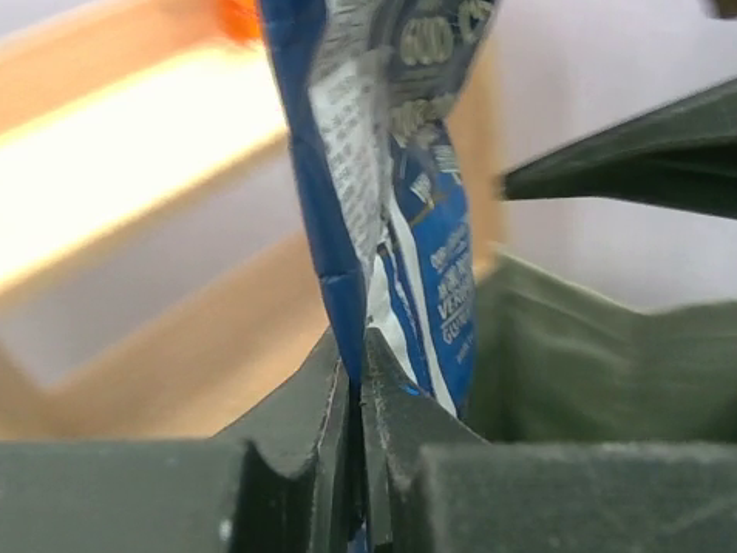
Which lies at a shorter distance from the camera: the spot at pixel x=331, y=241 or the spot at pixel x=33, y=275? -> The spot at pixel x=331, y=241.
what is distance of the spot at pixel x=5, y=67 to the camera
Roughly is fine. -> Approx. 40 centimetres.
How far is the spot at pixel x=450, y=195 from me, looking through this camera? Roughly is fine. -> Approx. 19 centimetres.
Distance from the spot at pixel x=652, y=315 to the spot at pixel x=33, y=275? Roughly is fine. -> Approx. 34 centimetres.
